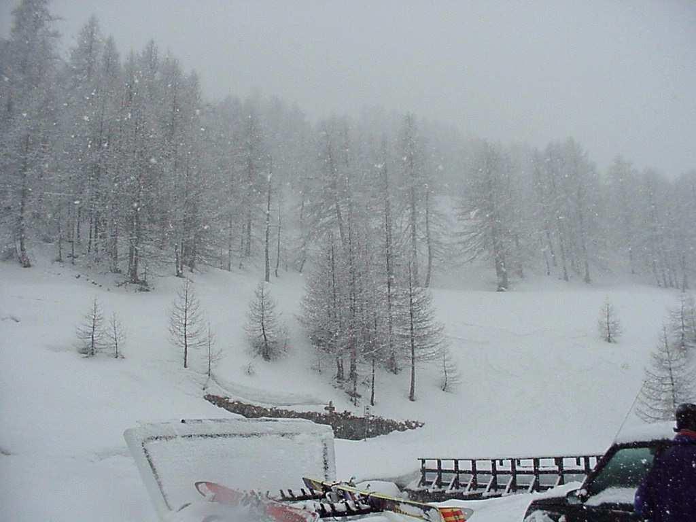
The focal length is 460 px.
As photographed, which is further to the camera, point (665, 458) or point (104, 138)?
point (104, 138)

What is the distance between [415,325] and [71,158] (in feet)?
77.5

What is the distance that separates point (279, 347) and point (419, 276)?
1992 cm

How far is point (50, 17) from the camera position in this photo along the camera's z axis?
89.3 ft

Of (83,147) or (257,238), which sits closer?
(83,147)

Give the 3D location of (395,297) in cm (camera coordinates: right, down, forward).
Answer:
(279, 212, 2686)

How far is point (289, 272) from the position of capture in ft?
139

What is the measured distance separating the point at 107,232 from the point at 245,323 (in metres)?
10.5

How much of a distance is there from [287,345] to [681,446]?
76.0ft

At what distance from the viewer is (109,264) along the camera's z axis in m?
28.2

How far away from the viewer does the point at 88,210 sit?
29.7 metres

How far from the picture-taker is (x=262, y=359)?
2369cm

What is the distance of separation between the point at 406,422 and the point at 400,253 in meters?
10.4

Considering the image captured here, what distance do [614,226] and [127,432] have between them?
183 feet

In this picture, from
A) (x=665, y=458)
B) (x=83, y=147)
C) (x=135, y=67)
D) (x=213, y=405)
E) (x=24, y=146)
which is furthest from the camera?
(x=135, y=67)

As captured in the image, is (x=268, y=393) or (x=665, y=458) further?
(x=268, y=393)

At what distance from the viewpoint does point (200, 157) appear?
33594 millimetres

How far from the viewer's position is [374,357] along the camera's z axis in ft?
82.9

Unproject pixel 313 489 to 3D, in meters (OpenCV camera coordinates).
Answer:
(-0.40, 2.67, 5.39)

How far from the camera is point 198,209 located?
32.3 meters

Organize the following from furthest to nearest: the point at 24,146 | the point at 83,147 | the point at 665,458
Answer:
the point at 83,147 → the point at 24,146 → the point at 665,458

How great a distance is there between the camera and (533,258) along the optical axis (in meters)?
46.1

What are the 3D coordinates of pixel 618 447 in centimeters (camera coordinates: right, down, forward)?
(217, 150, 369)
